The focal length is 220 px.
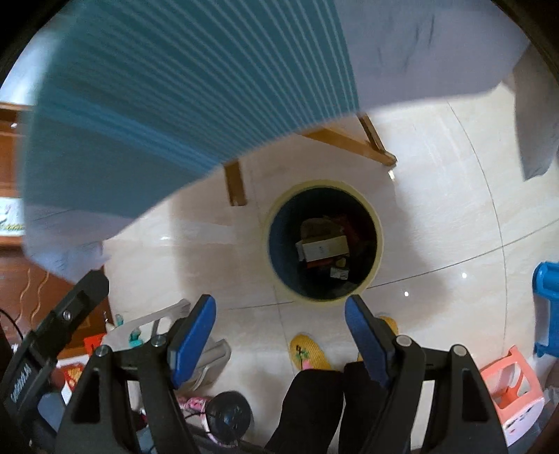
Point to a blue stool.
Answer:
[549, 282]

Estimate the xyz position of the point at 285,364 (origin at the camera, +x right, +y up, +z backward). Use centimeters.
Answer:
(2.0, -43.9, -66.7)

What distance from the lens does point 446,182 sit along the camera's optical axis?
18.35 inches

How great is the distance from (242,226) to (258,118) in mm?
657

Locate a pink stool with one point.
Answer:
(514,394)

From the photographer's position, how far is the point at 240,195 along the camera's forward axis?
0.617 metres

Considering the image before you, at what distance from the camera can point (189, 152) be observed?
11.3 cm

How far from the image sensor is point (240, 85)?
2.86 inches

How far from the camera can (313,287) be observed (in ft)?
1.547

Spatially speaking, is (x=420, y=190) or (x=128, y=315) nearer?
(x=420, y=190)

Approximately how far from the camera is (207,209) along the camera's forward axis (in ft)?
2.684

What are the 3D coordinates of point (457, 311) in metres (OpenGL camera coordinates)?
(0.520, -0.209, -0.440)

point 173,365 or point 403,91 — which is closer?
point 173,365

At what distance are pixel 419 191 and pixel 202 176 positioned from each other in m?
0.583

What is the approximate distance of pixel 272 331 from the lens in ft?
2.263

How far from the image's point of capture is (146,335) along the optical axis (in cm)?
95.4

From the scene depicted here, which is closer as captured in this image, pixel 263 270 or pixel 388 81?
pixel 388 81

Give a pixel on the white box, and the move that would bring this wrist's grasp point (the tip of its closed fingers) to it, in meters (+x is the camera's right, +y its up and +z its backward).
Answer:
(322,247), offset (0.107, 0.019, -0.407)

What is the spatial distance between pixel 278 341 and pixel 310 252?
1.164 ft

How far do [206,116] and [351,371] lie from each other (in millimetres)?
623
